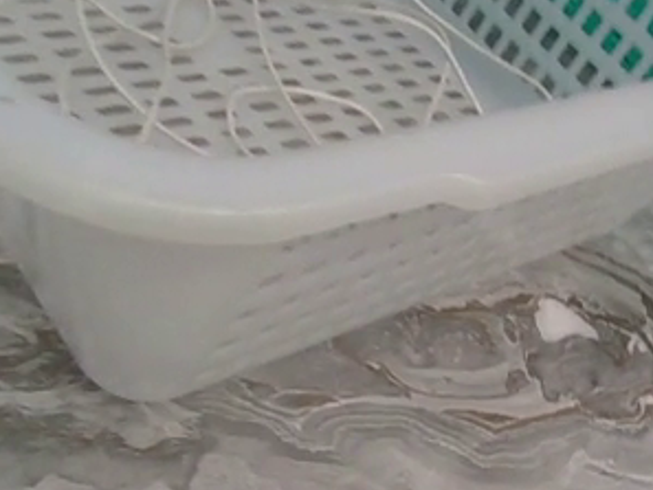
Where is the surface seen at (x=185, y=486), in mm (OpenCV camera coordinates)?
(-32, 55, 196)

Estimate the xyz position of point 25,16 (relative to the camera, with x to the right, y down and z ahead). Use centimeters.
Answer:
(-9.4, -7.1, 29.2)

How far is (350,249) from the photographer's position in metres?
0.17

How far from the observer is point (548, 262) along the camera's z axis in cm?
28.8

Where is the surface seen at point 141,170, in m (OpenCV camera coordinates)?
(-0.022, -0.009, 0.108)

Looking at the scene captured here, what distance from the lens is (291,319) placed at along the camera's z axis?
0.19 metres

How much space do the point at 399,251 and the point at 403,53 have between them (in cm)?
17.5

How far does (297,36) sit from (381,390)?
0.503ft

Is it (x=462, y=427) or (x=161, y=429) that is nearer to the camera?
(x=161, y=429)

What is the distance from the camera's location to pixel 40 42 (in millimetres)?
285

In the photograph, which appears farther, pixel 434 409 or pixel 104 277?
pixel 434 409

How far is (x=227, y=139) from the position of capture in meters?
0.28

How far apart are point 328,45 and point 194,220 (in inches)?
9.23

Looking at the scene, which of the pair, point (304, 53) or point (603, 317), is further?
point (304, 53)

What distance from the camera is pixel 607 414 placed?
24.6 centimetres

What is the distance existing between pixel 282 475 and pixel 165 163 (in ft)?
0.38

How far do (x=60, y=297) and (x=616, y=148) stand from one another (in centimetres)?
11.2

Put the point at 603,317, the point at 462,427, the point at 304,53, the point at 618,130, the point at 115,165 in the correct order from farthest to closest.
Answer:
the point at 304,53 → the point at 603,317 → the point at 462,427 → the point at 618,130 → the point at 115,165

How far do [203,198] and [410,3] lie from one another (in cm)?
27.6

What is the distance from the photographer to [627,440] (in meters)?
0.24

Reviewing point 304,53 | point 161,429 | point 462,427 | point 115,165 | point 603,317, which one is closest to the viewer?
point 115,165

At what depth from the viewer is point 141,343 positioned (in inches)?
6.80

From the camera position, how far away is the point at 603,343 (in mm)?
266
